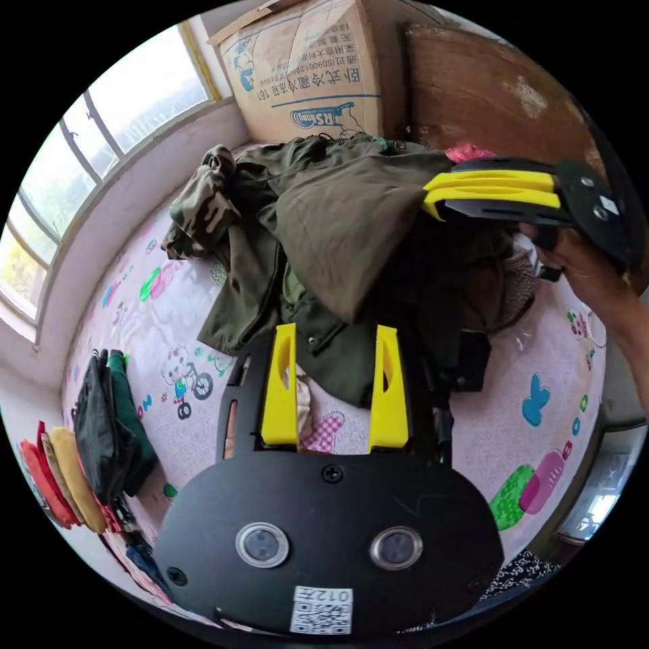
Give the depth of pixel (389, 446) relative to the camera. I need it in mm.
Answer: Around 62 mm.
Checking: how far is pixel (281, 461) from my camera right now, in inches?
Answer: Around 2 in.
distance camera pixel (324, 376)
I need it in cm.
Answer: Around 25 cm.
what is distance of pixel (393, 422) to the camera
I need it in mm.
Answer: Around 68 mm.
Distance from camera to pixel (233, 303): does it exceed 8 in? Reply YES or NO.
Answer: YES.
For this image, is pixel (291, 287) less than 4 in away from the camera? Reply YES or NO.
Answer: NO.
